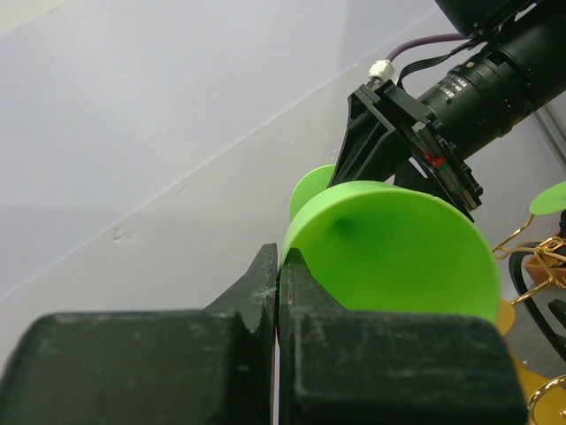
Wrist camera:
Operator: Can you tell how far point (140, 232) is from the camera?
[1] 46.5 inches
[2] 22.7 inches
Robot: 2
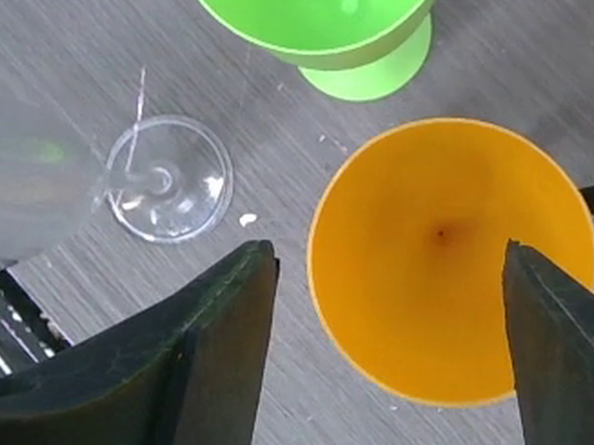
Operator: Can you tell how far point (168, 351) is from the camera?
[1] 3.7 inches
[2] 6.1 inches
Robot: 1
